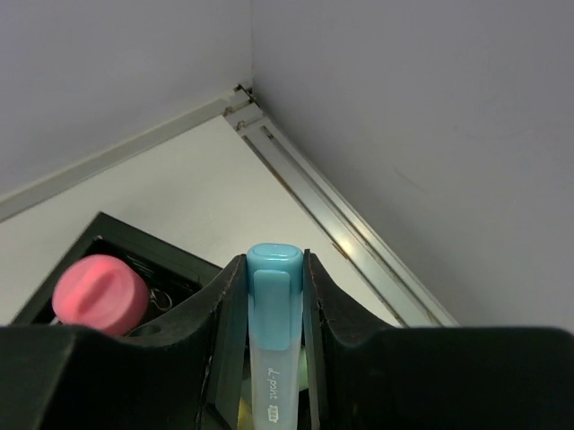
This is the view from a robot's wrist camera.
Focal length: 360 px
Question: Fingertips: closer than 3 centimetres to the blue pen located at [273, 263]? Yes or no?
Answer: yes

